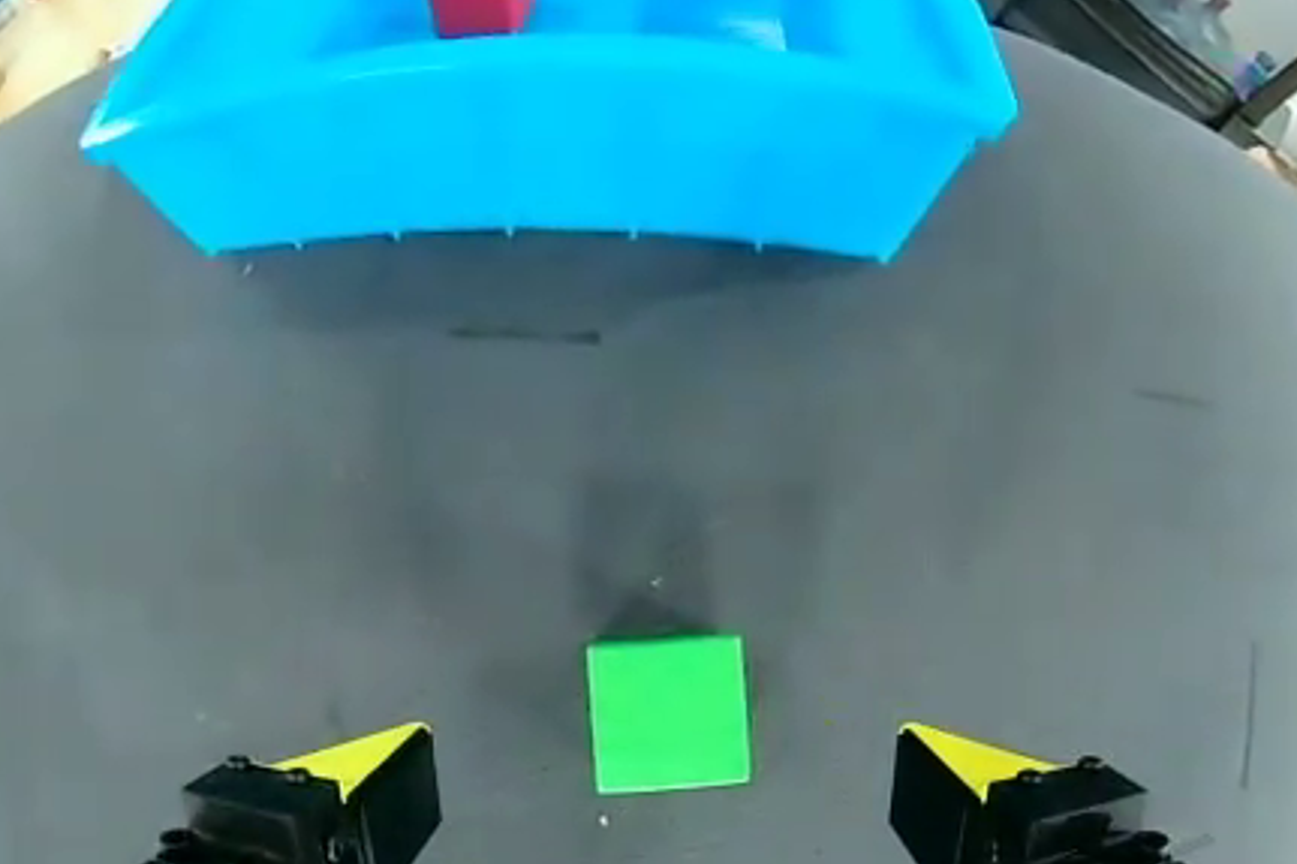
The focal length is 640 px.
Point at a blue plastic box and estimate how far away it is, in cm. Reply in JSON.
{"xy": [750, 58], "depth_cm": 9.5}
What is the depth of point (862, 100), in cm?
10.2
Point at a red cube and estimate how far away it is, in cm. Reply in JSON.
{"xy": [482, 4], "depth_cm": 15.2}
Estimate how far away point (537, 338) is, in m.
0.154
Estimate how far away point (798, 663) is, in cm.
14.6
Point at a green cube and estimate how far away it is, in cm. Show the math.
Pixel: (663, 696)
Endpoints: (591, 719), (747, 708)
Apparent size = √((747 - 591)² + (719 - 708)²) = 156 px
Real size ≈ 2.9 cm
Depth = focal length × real size / apparent size = 640 × 2.9 / 156 = 11.9 cm
